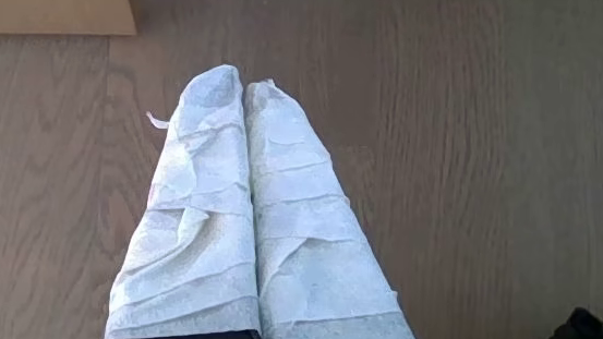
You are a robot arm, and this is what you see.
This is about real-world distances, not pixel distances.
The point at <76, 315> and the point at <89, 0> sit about 31 centimeters from each other.
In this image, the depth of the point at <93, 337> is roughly 68 centimeters.
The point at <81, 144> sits 70 centimeters from the camera.
